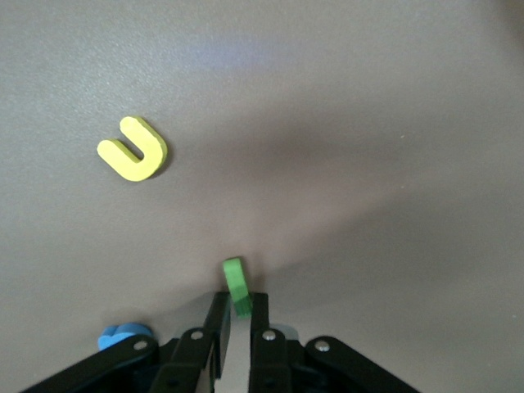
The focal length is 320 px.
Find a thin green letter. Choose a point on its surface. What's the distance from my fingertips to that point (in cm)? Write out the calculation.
Where the fingertips would meet: pixel (243, 313), depth ≈ 16.4 cm
Thin green letter: pixel (238, 286), depth ≈ 15.4 cm
Ahead = object depth - fingertip depth = 15.4 - 16.4 = -1.0 cm
Right of the fingertips ≈ -0.2 cm
Down from the fingertips ≈ -1.6 cm
Straight-line distance = √(ahead² + right² + down²) = √((-1.0)² + (-0.2)² + (-1.6)²) = 1.9 cm
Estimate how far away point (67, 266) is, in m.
0.154
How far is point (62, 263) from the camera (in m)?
0.153
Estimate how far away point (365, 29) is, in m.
0.136
